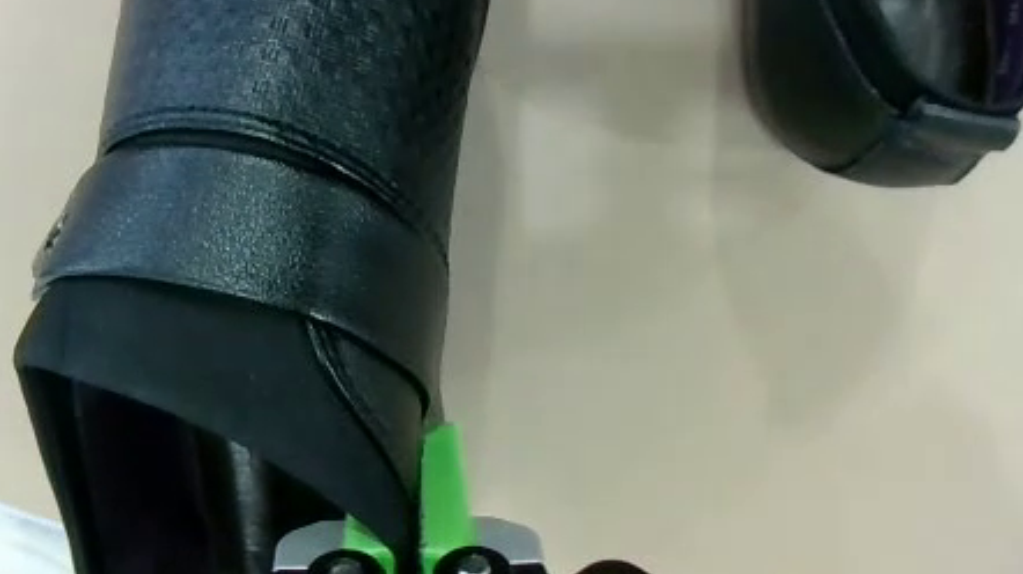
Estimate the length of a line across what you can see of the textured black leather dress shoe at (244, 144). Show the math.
Physical size ≈ 5.9 cm
Endpoints: (103, 127), (455, 171)
Apparent size = √((455 − 103)² + (171 − 127)²) = 355 px
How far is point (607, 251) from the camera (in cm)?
25.7
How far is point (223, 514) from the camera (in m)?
0.14
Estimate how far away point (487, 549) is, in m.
0.11
